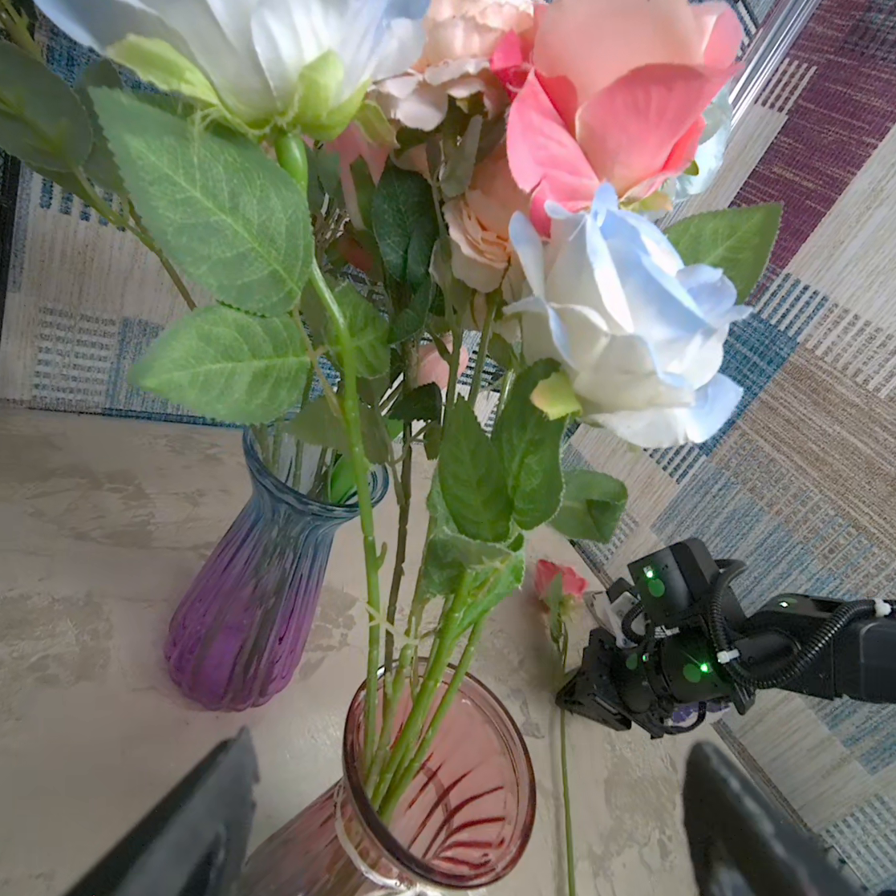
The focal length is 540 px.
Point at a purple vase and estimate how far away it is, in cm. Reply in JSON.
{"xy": [240, 623], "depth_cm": 39.0}
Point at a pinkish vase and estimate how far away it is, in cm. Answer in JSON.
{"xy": [454, 837], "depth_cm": 26.6}
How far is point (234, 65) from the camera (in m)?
0.125
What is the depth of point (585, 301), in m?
0.138
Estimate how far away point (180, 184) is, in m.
0.133
